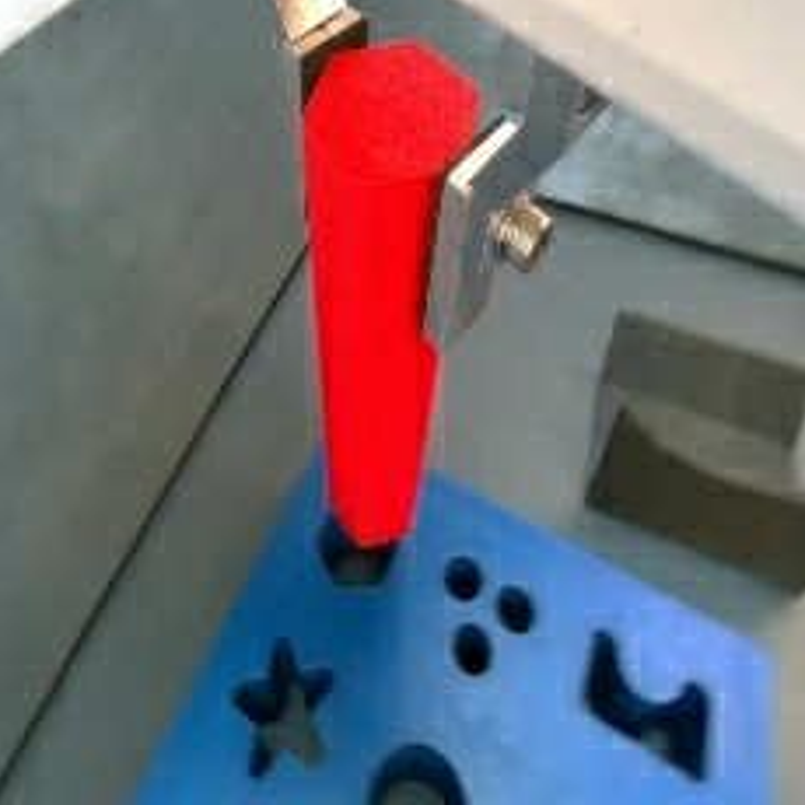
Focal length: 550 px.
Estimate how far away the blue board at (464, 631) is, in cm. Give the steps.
Physical size ≈ 23.4 cm
Edges: (222, 631), (726, 631)
Size in pixels = 726 − 222 = 504 px
Depth = focal length × physical size ÷ size in pixels = 550 × 23.4 ÷ 504 = 25.5 cm
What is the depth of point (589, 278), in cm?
44.6
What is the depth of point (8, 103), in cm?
32.6
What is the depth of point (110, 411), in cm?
33.6
